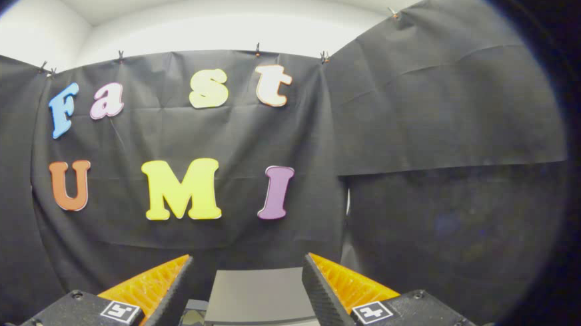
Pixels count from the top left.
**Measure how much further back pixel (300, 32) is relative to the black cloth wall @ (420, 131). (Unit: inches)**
My estimate is 9.4 in.

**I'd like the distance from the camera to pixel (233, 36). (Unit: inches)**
26.9 in.

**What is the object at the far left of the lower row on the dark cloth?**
It is an orange-brown letter U.

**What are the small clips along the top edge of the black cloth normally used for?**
They are normally used to grip fabric and hold it up in place.

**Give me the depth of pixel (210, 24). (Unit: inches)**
Maybe 25.9 in.

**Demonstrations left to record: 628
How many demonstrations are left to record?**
There are 628 demonstrations left to record.

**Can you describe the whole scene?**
A black cloth backdrop hangs in front of white walls, with colourful letters fixed to it in two rows reading "Fast" and "UMI". Two gripper fingers with orange-yellow inner parts and black-and-white square markers reach in from the bottom, with a plain grey surface between them.

